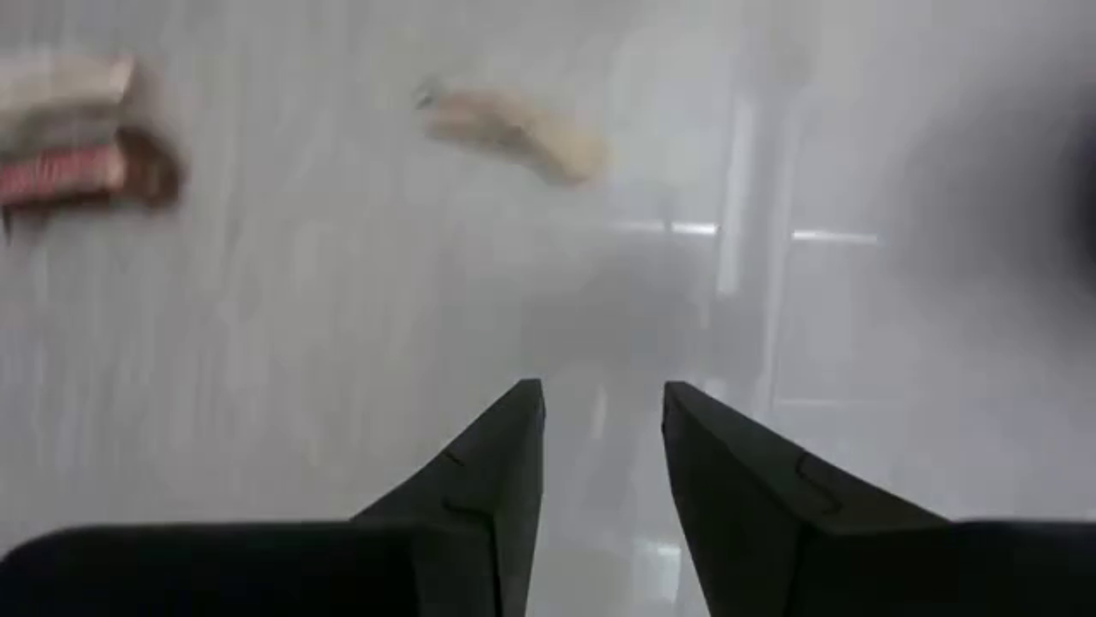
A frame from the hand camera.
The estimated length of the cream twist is 9 cm.
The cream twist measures 2 cm across.
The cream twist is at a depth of 23 cm.
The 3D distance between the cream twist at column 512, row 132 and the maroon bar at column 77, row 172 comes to 19 cm.
